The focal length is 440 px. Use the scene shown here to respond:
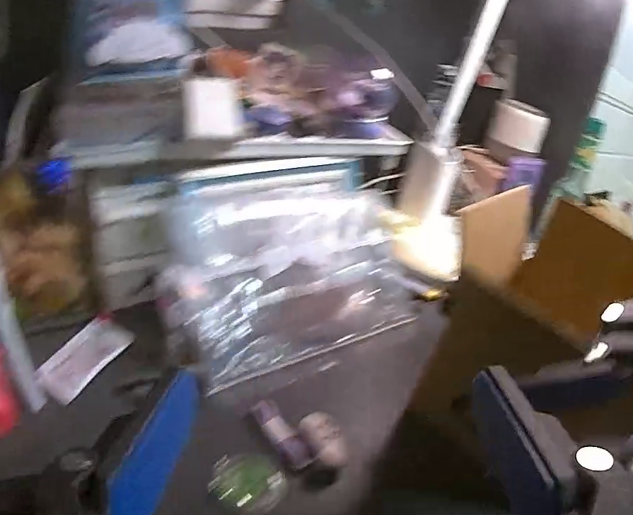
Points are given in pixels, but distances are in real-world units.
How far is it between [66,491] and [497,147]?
2.280 ft

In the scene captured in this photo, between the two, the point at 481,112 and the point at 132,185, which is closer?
the point at 132,185

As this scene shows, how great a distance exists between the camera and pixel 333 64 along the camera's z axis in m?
0.41

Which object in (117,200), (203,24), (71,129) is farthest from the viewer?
(203,24)

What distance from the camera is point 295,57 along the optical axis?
0.47m

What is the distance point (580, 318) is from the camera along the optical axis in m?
0.35

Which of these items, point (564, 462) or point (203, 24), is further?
point (203, 24)

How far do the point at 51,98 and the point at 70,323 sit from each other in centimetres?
19.8

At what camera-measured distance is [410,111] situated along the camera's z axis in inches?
25.50

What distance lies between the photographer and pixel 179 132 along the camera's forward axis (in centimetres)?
32.3

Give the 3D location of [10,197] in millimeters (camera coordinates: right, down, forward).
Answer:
(-235, -45, 271)

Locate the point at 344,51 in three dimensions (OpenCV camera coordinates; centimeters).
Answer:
(3.7, -28.3, 54.9)

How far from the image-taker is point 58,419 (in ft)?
0.89

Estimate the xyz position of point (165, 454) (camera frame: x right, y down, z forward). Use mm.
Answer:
(-39, 50, 98)

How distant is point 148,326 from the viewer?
0.37 metres

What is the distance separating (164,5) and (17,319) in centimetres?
29.6

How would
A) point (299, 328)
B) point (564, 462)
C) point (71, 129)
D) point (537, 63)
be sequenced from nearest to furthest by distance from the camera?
point (564, 462) → point (71, 129) → point (299, 328) → point (537, 63)

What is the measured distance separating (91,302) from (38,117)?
17.2cm

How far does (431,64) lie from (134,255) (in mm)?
540

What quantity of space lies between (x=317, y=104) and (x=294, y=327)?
231 millimetres

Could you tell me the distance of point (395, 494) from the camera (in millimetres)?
279

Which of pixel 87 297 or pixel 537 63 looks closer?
pixel 87 297

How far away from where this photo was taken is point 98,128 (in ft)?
0.95
